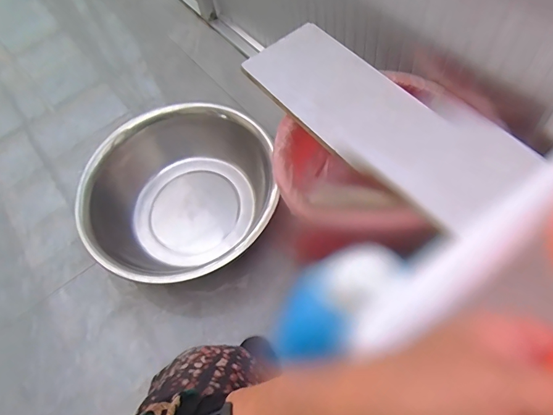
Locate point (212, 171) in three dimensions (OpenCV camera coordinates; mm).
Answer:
(-156, -87, 982)

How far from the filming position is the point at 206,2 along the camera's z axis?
4.155 feet

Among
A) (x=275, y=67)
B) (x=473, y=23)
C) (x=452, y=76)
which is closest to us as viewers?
(x=473, y=23)

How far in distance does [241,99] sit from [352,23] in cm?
47.5

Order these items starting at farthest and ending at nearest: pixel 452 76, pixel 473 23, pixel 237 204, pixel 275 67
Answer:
pixel 237 204
pixel 275 67
pixel 452 76
pixel 473 23

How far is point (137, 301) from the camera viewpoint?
0.85m

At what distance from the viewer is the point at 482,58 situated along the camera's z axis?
584mm

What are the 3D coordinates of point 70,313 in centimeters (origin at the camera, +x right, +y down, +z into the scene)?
(-44.2, 22.7, 86.9)

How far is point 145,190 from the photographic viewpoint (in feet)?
3.19

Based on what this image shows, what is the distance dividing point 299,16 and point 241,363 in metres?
0.82

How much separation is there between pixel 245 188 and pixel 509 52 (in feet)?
1.90

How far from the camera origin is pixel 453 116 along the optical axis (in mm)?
663

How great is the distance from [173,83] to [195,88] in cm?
10.4

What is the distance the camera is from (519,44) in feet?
1.72

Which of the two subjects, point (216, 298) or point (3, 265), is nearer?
point (216, 298)

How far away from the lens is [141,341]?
807 millimetres

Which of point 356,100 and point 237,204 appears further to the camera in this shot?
point 237,204

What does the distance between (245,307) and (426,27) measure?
0.63 meters

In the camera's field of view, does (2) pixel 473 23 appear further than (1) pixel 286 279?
No

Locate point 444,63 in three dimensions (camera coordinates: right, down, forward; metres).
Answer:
(0.270, -0.231, 0.650)

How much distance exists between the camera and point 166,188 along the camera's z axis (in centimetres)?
98.4

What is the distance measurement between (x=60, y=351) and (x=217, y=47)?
0.90 meters

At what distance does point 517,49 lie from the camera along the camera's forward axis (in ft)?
1.75
